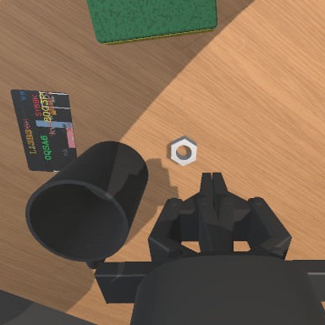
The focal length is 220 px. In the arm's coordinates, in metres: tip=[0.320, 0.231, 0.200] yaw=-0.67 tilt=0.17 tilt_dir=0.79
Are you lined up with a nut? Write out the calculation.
Nut: pixel (182, 157)
Going straight down, the gripper lands at: (202, 138)
Offset right in the image ≈ -0.022 m
Offset up in the image ≈ -0.019 m
Image right, in the arm's axes = (cos(yaw), sin(yaw)) = (cos(-0.67), sin(-0.67)) = (0.784, -0.621)
Image up, in the arm's axes = (-sin(yaw), cos(yaw)) = (0.621, 0.784)
Move = offset right × image right + offset up × image up = -0.022 × (0.784, -0.621) + (-0.019) × (0.621, 0.784) = (-0.029, -0.001) m
Target = tip + move = (0.320, 0.231) + (-0.029, -0.001) = (0.291, 0.230) m
Length of the move = √((-0.029)² + (-0.001)²) = 0.029 m
Lined up (within 0.02 m)? 0.029 ≥ 0.02, so no
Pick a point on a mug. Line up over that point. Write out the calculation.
Mug: pixel (84, 209)
Going straight down, the gripper lands at: (202, 138)
Offset right in the image ≈ -0.123 m
Offset up in the image ≈ -0.064 m
Image right, in the arm's axes = (cos(yaw), sin(yaw)) = (cos(-0.67), sin(-0.67)) = (0.784, -0.621)
Image up, in the arm's axes = (-sin(yaw), cos(yaw)) = (0.621, 0.784)
Move = offset right × image right + offset up × image up = -0.123 × (0.784, -0.621) + (-0.064) × (0.621, 0.784) = (-0.136, 0.026) m
Target = tip + move = (0.320, 0.231) + (-0.136, 0.026) = (0.184, 0.257) m
Length of the move = √((-0.136)² + 0.026²) = 0.138 m
Lined up already (within 0.02 m)? 0.138 ≥ 0.02, so no
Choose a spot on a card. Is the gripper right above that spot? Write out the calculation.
Card: pixel (45, 129)
Going straight down, the gripper lands at: (202, 138)
Offset right in the image ≈ -0.162 m
Offset up in the image ≈ 0.012 m
Image right, in the arm's axes = (cos(yaw), sin(yaw)) = (cos(-0.67), sin(-0.67)) = (0.784, -0.621)
Image up, in the arm's axes = (-sin(yaw), cos(yaw)) = (0.621, 0.784)
Move = offset right × image right + offset up × image up = -0.162 × (0.784, -0.621) + 0.012 × (0.621, 0.784) = (-0.120, 0.110) m
Target = tip + move = (0.320, 0.231) + (-0.120, 0.110) = (0.200, 0.341) m
Length of the move = √((-0.120)² + 0.110²) = 0.163 m
Lined up (within 0.02 m)? 0.163 ≥ 0.02, so no
